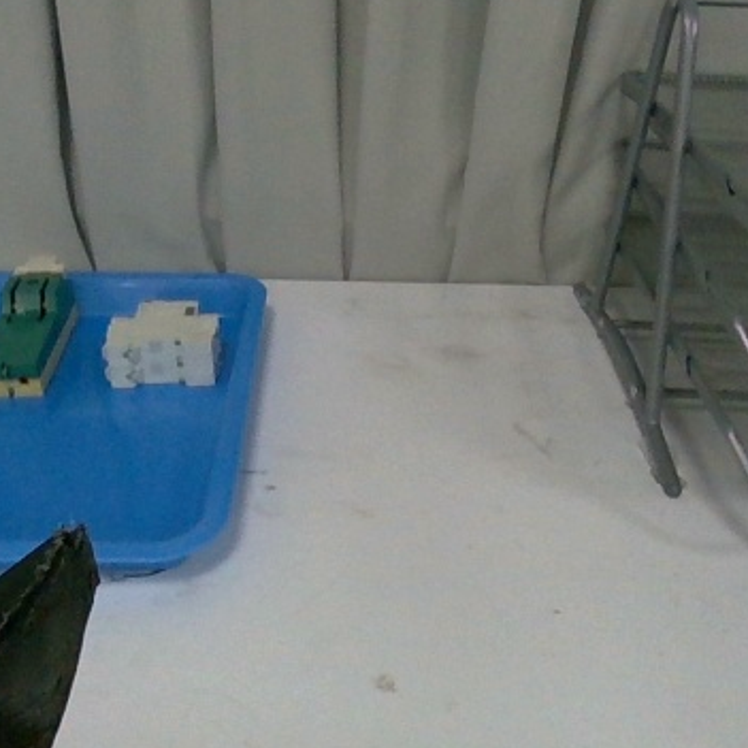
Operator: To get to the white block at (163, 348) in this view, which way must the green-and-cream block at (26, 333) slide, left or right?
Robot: right
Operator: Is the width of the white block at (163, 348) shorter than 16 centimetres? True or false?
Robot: True.
